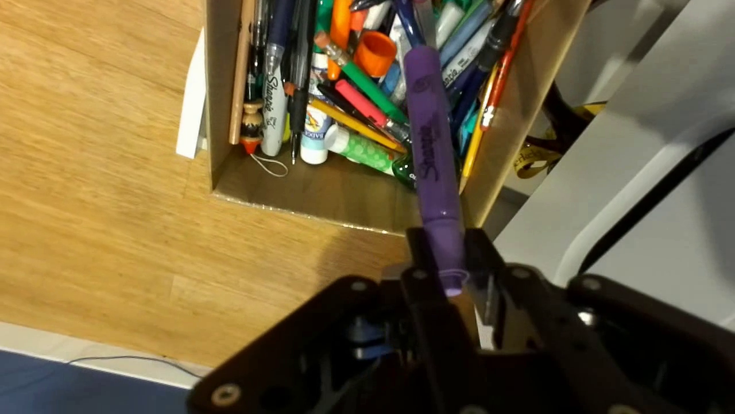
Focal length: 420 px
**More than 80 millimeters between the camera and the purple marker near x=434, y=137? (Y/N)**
Y

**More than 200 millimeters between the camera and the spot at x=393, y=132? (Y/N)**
Y

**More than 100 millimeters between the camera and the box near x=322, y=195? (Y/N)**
Y

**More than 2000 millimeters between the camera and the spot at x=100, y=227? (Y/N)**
N

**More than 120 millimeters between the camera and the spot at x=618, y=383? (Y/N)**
N

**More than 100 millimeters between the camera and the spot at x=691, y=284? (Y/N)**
Y

